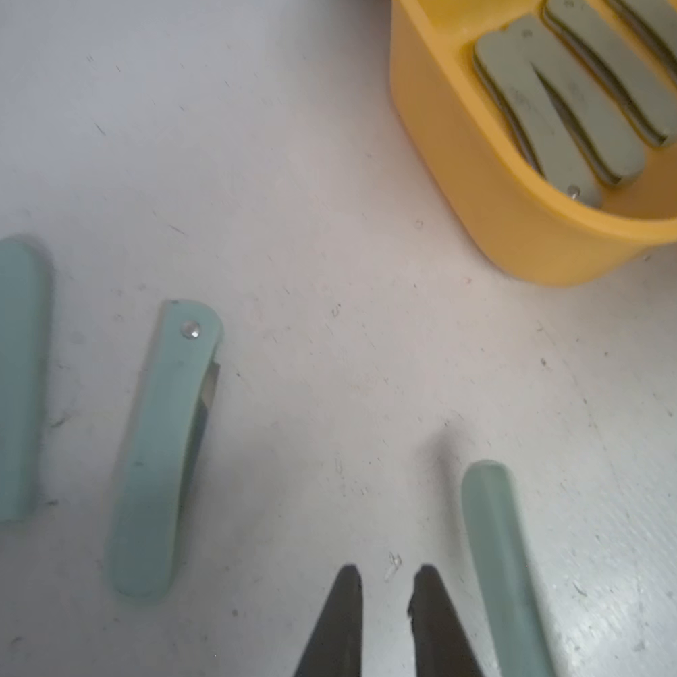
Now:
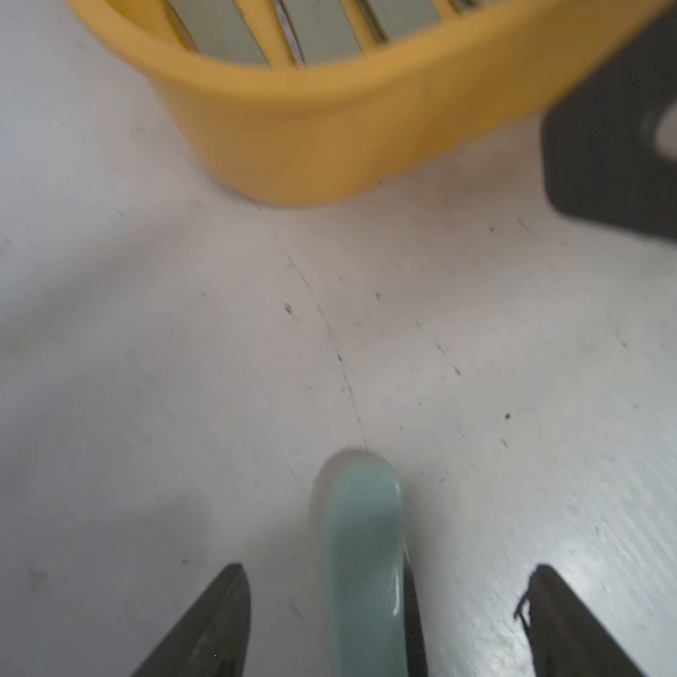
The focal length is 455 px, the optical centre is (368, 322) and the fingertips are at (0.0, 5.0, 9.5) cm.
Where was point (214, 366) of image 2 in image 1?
[496, 403]
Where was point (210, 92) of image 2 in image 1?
[568, 220]
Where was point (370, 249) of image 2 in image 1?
[596, 318]
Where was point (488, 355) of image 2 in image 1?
out of view
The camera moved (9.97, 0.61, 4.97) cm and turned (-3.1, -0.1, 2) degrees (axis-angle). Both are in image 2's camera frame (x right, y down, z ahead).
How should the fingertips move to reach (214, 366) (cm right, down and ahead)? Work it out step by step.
Match in image 1: (496, 403)
Lens distortion: small
Without the rotation = (496, 403) rotated by (3.1, 0.1, -2) degrees = (498, 373)
Parallax in x = 498 - 214 = 284 px
Pixels from centre = 498 - 368 = 130 px
Depth = (focal length · move right - pixels from centre · move ahead) / parallax = (455 · 9.97 - 130 · 4.97) / 284 = (4536.35 - 646.1) / 284 = 3890.25 / 284 = 13.7 cm
Right of the camera = (x - centre x) · depth / focal length = (214 - 368) · 13.7 / 455 = -4.6 cm
Down from the camera = (y - centre y) · depth / focal length = (366 - 322) · 13.7 / 455 = 1.3 cm
From the fingertips = (right, down, depth) - fingertips = (-4.6, 1.3, 13.7) - (0.0, 5.0, 9.5) = (-4.6, -3.7, 4.2) cm
Is that point where the fingertips would close? no
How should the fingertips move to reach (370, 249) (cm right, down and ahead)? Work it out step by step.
Match in image 1: (596, 318)
Lens distortion: small
Without the rotation = (596, 318) rotated by (3.1, 0.1, -2) degrees = (597, 285)
Parallax in x = 597 - 370 = 227 px
Pixels from centre = 597 - 368 = 229 px
Depth = (focal length · move right - pixels from centre · move ahead) / parallax = (455 · 9.97 - 229 · 4.97) / 227 = (4536.35 - 1138.13) / 227 = 3398.22 / 227 = 15.0 cm
Right of the camera = (x - centre x) · depth / focal length = (370 - 368) · 15.0 / 455 = 0.1 cm
Down from the camera = (y - centre y) · depth / focal length = (249 - 322) · 15.0 / 455 = -2.4 cm
From the fingertips = (right, down, depth) - fingertips = (0.1, -2.4, 15.0) - (0.0, 5.0, 9.5) = (0.1, -7.4, 5.5) cm
Is that point where the fingertips would close? no
